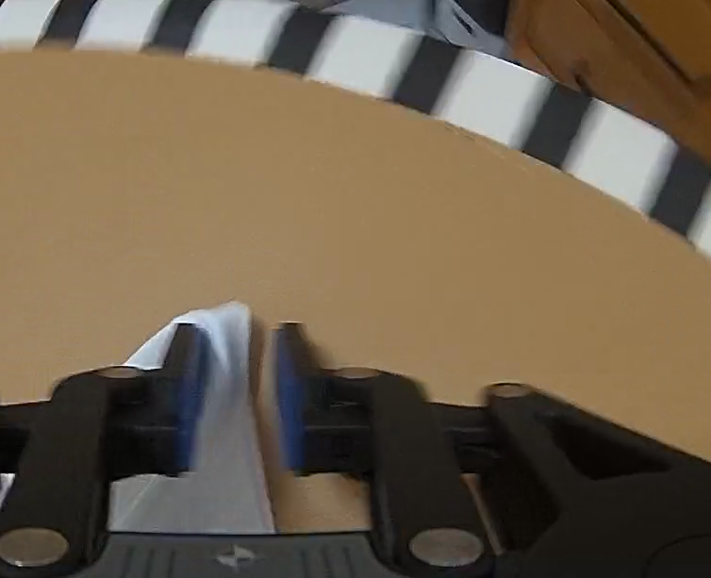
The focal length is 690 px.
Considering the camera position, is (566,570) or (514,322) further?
(514,322)

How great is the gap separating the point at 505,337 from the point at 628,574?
0.137m

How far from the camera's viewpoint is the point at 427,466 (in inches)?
3.02

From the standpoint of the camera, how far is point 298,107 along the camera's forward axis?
227 mm

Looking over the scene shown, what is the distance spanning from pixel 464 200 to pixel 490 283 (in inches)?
1.10

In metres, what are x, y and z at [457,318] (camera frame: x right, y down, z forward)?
(0.029, 0.008, 0.197)

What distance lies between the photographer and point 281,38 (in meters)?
0.239

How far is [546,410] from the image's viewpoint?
0.290 ft

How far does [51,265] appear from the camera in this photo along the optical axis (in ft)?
0.665

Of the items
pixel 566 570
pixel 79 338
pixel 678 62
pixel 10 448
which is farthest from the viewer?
pixel 678 62

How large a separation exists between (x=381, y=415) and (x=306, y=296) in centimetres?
11.2

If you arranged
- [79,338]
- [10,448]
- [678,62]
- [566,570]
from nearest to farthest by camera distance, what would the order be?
[566,570] < [10,448] < [79,338] < [678,62]

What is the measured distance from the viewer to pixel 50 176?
21.6 centimetres

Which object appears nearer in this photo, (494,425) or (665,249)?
(494,425)

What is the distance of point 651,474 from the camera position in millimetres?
73

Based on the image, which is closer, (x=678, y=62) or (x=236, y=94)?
(x=236, y=94)

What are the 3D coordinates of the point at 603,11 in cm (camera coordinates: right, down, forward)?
(28.5, -29.2, 71.1)

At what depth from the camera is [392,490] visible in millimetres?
72

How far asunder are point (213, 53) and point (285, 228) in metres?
0.076

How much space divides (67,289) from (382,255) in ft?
0.307

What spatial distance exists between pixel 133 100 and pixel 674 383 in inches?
7.71

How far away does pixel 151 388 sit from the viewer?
0.097 metres

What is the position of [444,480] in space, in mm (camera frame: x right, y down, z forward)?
(10, 21, 74)
